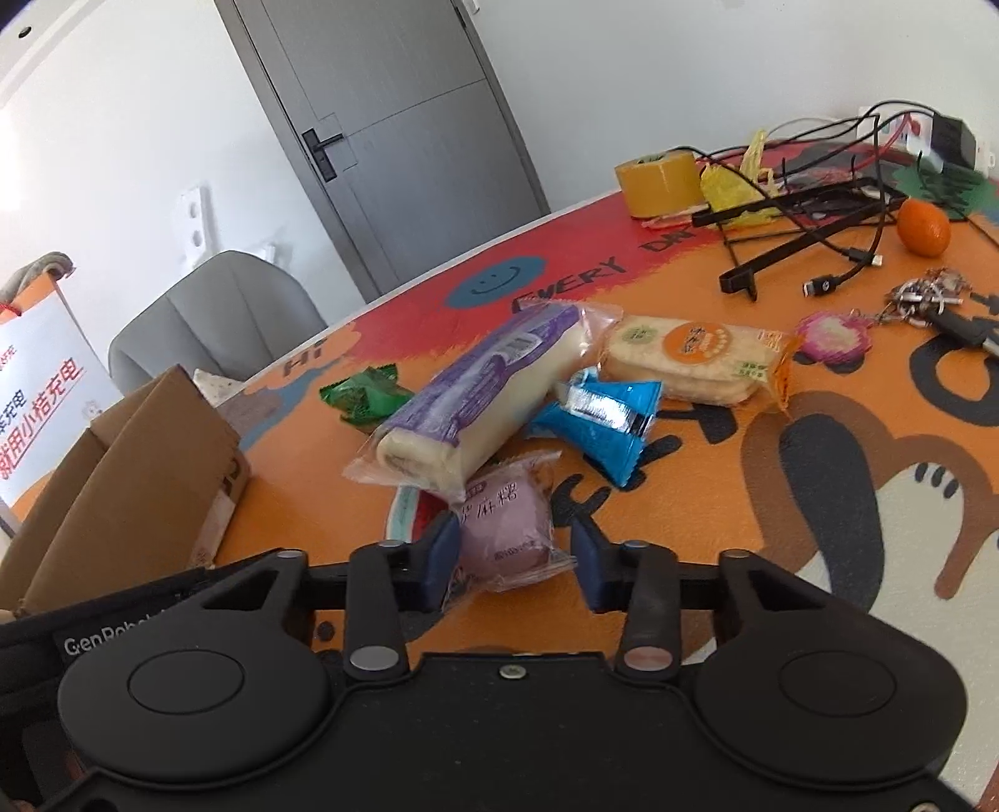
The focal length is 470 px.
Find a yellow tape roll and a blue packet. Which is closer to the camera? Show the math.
Yellow tape roll: pixel (657, 184), depth ≈ 36.8 cm
Blue packet: pixel (605, 418), depth ≈ 18.1 cm
Compare the depths: 18.1 < 36.8
Closer: blue packet
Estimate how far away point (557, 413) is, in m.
0.190
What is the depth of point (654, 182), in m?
0.369
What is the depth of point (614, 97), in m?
0.956
